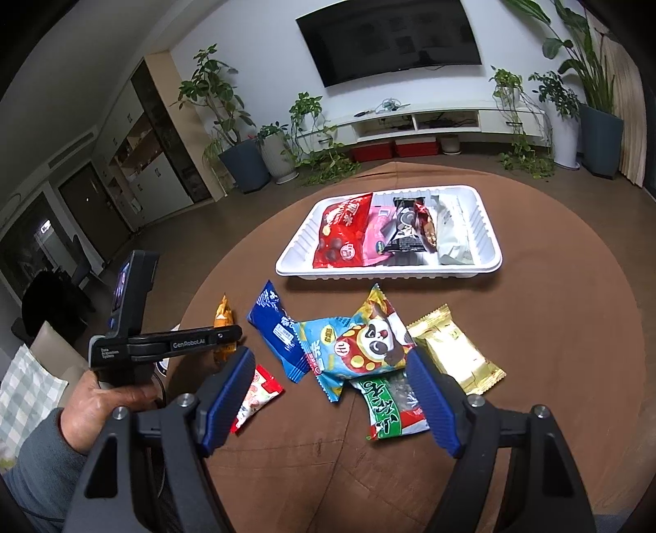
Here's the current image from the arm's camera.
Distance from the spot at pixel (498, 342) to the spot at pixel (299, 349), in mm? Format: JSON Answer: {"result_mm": 185}
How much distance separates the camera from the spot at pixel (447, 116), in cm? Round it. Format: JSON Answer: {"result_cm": 152}
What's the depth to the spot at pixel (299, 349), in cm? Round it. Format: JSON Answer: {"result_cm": 23}
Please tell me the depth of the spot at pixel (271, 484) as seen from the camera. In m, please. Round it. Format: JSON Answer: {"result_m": 0.16}
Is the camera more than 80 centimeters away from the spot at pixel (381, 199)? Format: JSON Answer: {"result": false}
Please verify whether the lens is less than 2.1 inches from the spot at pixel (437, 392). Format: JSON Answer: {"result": false}
